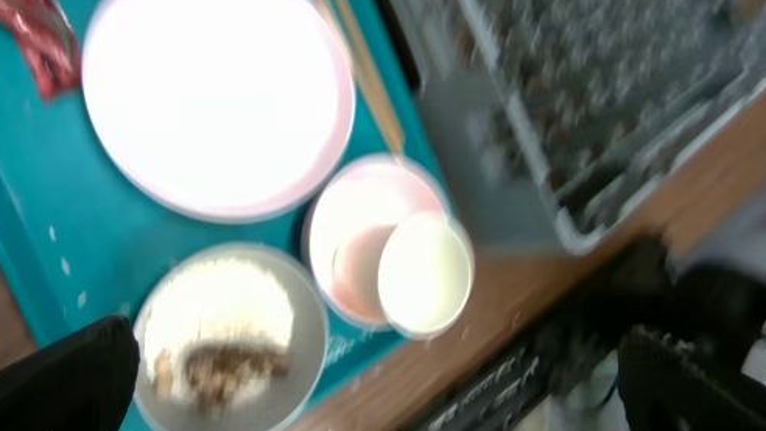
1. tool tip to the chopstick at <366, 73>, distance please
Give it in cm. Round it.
35 centimetres
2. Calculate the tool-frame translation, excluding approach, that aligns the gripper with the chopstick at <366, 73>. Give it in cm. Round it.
1 centimetre left; 5 centimetres down
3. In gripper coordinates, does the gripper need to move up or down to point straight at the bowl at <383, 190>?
down
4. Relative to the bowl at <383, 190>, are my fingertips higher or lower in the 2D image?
lower
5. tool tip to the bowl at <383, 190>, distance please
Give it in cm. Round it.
30 centimetres
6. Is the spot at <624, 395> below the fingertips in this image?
yes
